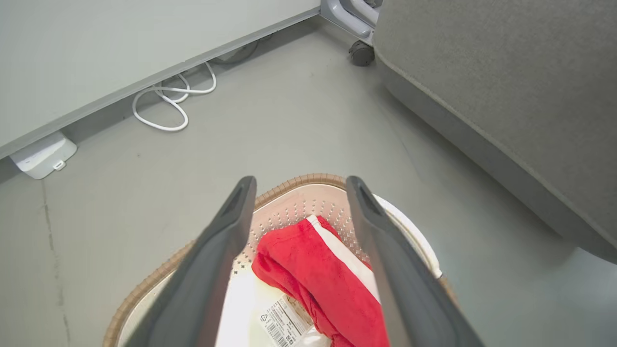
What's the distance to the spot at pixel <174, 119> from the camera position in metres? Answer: The distance between the lens and the spot at pixel <174, 119> is 0.504 m.
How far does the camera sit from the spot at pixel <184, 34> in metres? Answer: The z-distance from the camera to the spot at pixel <184, 34> is 0.445 m.
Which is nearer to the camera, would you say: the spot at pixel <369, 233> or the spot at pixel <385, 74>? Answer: Of the spot at pixel <369, 233> and the spot at pixel <385, 74>, nearest the camera position is the spot at pixel <369, 233>.
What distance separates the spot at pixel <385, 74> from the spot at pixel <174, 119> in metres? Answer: The spot at pixel <174, 119> lies at a distance from the spot at pixel <385, 74> of about 0.453 m.
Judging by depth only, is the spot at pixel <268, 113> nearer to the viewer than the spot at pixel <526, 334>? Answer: No
